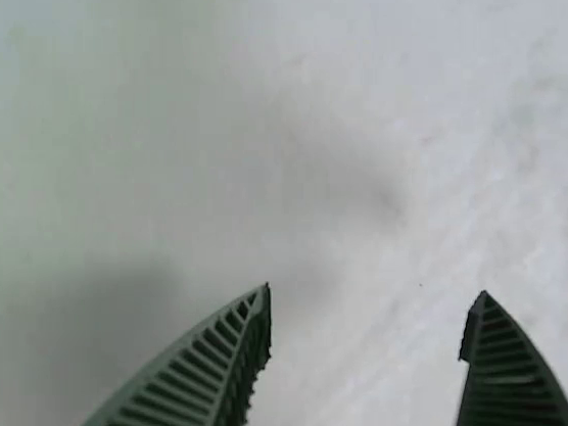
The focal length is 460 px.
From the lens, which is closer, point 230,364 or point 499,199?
point 230,364

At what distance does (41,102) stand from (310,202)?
0.297 ft

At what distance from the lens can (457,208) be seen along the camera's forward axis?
149 mm

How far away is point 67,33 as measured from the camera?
0.147 m

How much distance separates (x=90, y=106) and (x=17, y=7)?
1.50 inches

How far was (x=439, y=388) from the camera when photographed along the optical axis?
0.153m

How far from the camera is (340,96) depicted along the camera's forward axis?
14.7 centimetres

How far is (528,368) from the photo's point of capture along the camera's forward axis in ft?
0.301

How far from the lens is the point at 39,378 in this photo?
0.153 m

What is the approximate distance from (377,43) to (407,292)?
0.262ft

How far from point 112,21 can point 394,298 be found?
0.412ft

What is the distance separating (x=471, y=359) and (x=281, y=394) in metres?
0.074

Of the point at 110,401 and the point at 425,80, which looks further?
the point at 425,80

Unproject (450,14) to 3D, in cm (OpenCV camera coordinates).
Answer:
(5.2, -6.2, 14.5)

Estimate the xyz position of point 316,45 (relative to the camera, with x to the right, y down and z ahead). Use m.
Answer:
(0.010, -0.053, 0.146)

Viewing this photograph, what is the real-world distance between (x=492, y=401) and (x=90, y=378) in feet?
0.402

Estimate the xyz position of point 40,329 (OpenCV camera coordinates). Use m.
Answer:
(-0.079, 0.038, 0.152)

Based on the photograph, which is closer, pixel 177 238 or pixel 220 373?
pixel 220 373

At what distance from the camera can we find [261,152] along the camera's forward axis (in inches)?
5.83

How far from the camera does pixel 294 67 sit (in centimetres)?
14.6

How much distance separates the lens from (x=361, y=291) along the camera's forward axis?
5.91 inches
